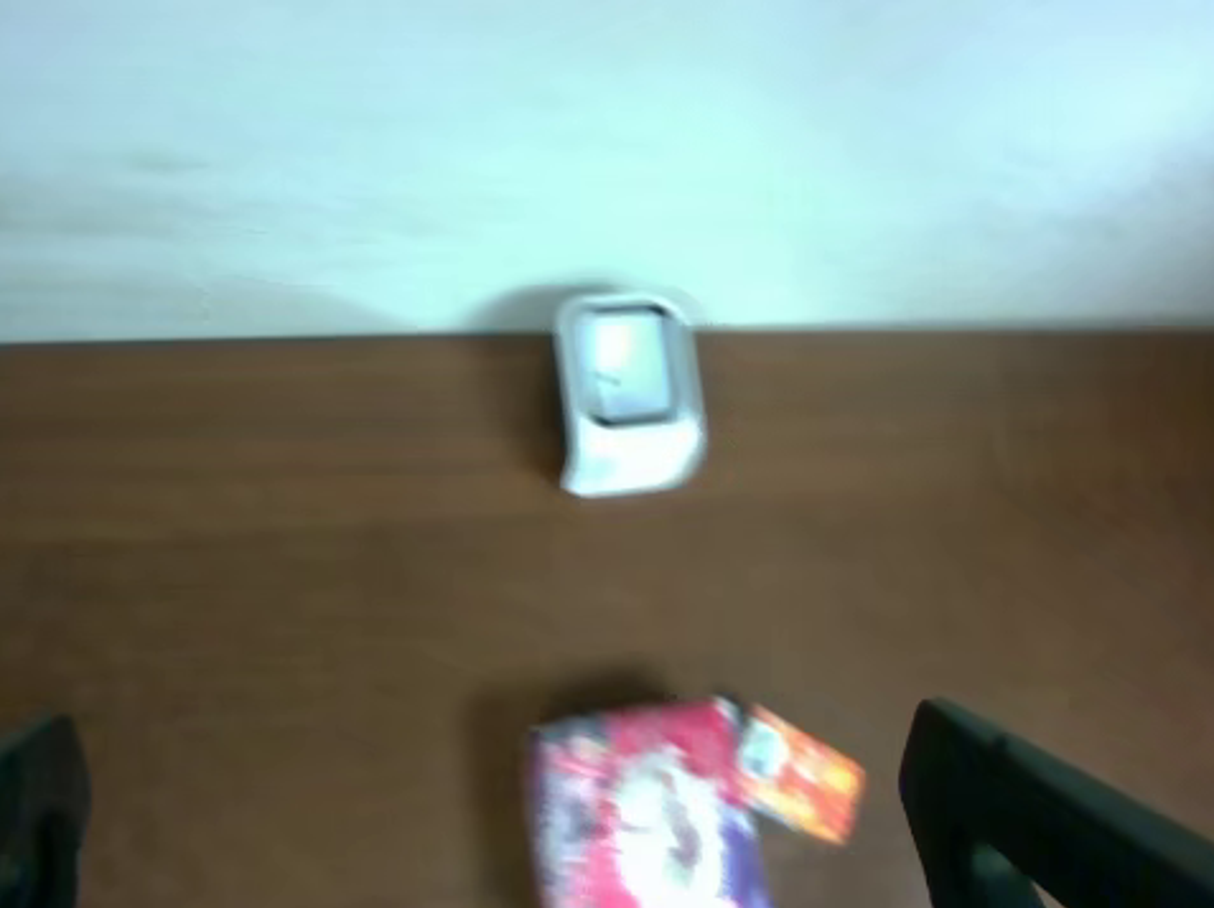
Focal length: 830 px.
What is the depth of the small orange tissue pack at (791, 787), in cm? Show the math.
Actual size ≈ 5.4 cm
Edges: (777, 818), (814, 739)
Size in the image = √((814 − 777)² + (818 − 739)²) = 87 px
Distance from the camera = focal length × actual size ÷ size in the image = 830 × 5.4 ÷ 87 = 51.5 cm
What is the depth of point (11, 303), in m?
0.542
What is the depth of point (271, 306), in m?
0.586
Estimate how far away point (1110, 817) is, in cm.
6.9
